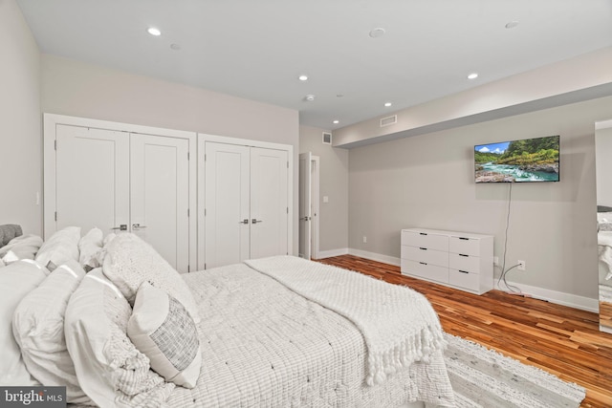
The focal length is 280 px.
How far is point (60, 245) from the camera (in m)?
1.451
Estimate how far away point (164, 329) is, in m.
0.976
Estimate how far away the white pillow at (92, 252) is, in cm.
159.7
